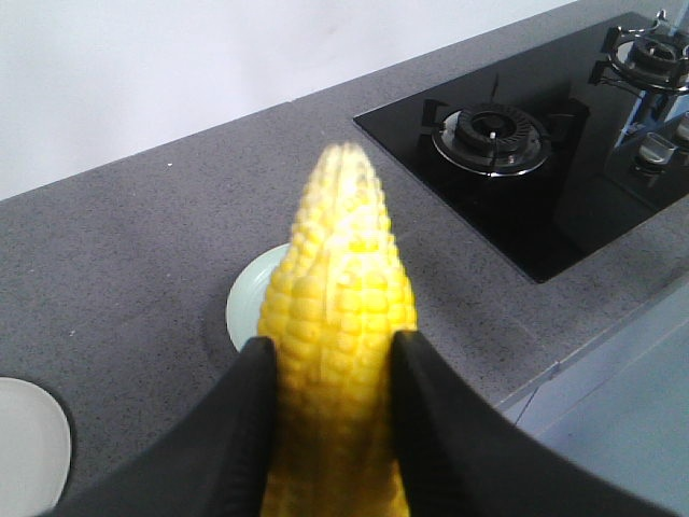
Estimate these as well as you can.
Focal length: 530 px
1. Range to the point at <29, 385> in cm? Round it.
Estimated at 53 centimetres.
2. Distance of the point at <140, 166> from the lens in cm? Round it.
Its depth is about 79 centimetres.
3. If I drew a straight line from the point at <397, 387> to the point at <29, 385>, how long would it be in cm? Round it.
54 centimetres or so.
